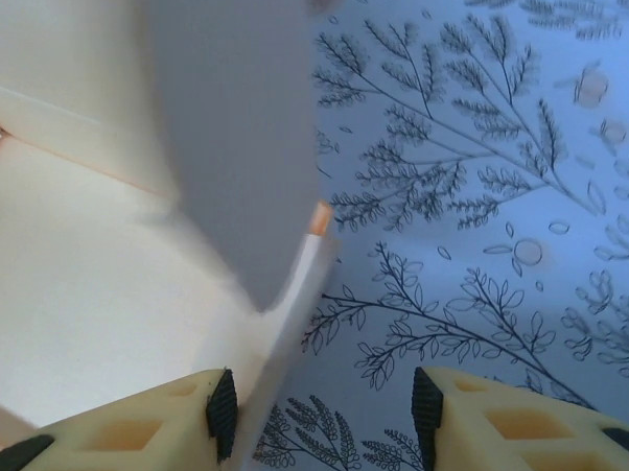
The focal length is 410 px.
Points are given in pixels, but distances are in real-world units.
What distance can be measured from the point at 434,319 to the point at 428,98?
0.270 feet

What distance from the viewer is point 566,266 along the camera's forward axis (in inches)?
5.26

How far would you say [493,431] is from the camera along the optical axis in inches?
2.49

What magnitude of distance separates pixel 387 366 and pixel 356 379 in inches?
0.43

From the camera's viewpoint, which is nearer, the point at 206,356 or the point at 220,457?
the point at 220,457

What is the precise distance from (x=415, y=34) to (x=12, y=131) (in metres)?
0.166

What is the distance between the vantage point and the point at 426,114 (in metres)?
0.152

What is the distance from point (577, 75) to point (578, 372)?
0.350 ft

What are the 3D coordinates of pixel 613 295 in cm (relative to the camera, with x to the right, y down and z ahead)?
(9.7, 1.9, 13.0)

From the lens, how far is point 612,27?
0.152m

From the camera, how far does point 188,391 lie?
8.0 centimetres

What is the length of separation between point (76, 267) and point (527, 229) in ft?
0.533

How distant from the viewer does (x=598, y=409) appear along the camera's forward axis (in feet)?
0.402

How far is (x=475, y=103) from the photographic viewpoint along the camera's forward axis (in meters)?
0.151

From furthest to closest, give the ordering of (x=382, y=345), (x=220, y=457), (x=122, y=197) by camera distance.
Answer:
1. (x=122, y=197)
2. (x=382, y=345)
3. (x=220, y=457)

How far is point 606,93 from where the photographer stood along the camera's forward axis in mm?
146

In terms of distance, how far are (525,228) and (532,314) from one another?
0.029 m

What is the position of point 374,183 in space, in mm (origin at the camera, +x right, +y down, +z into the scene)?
(22, -19, 148)

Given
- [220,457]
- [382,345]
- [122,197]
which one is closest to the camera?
[220,457]

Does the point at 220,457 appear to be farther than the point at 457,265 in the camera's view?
No

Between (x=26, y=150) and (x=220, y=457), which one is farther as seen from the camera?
(x=26, y=150)

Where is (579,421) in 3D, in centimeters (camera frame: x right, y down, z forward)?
(4.2, 3.0, 6.4)

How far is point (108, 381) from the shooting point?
0.141 meters
